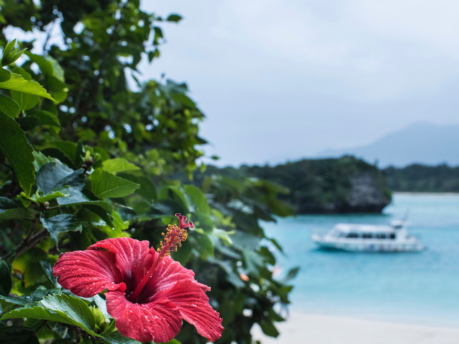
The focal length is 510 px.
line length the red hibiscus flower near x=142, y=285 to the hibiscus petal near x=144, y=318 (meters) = 0.05
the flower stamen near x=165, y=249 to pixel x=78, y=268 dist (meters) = 0.06
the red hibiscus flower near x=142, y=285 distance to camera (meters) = 0.34
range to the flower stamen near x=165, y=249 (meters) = 0.36
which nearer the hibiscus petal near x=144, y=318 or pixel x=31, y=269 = hibiscus petal near x=144, y=318
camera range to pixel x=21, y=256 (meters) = 0.45
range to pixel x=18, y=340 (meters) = 0.35
